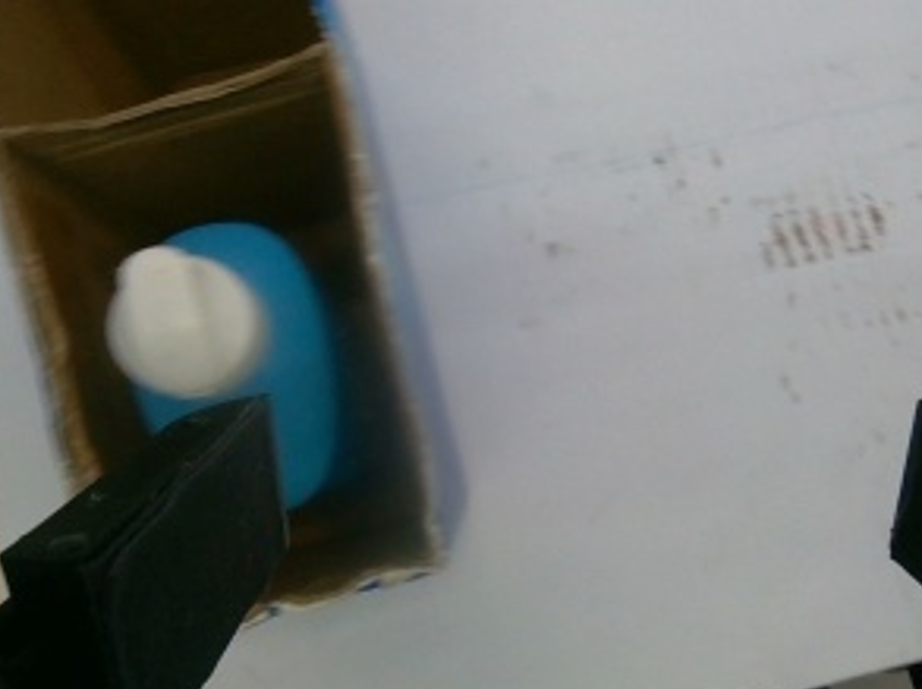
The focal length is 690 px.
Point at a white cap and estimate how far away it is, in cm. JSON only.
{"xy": [187, 328], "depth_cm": 15.1}
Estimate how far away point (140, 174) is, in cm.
22.7
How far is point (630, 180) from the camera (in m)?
0.37
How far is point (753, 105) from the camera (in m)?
0.37
